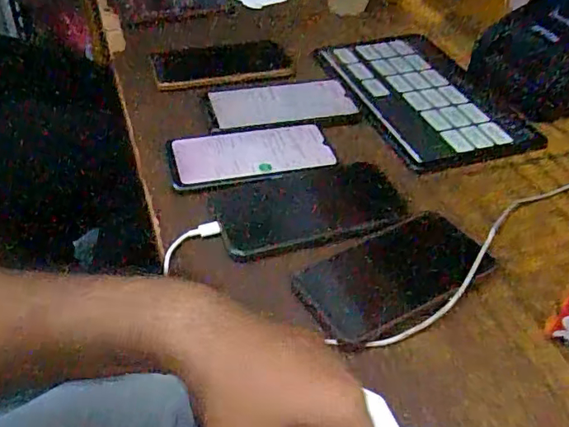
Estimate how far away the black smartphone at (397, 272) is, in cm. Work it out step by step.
Edges: (315, 319), (475, 241)
Actual size across the line of sight ~ 14.5 cm
Size in pixels = sqrt((475 - 315)**2 + (319 - 241)**2) = 178 px
Focal length ~ 530 px
Distance = focal length * actual size / size in pixels = 530 * 14.5 / 178 = 43.2 cm
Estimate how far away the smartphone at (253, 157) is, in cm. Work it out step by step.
Edges: (172, 167), (328, 146)
Actual size across the line of sight ~ 15.8 cm
Size in pixels = sqrt((328 - 172)**2 + (167 - 146)**2) = 157 px
Distance = focal length * actual size / size in pixels = 530 * 15.8 / 157 = 53.3 cm
